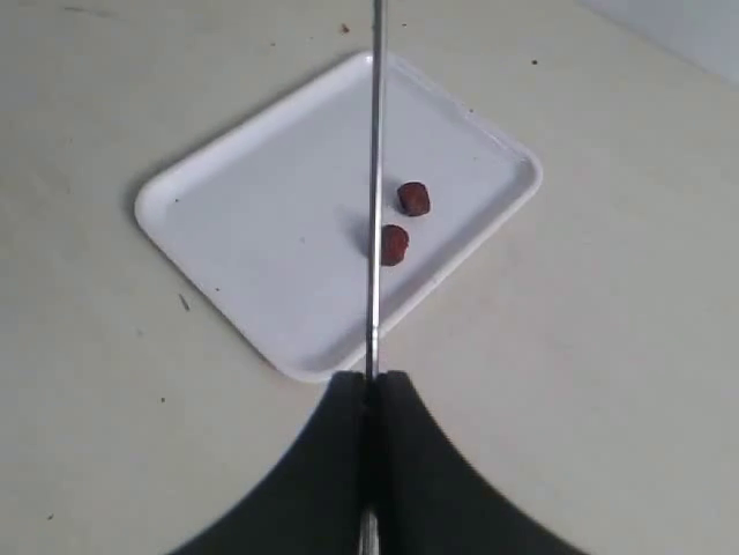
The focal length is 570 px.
The distance between the lens and pixel [137, 109] is 451 millimeters.
The distance between the lens and pixel [321, 209] is 415 millimeters.
The distance between the lens and pixel [168, 89] is 465 millimeters.
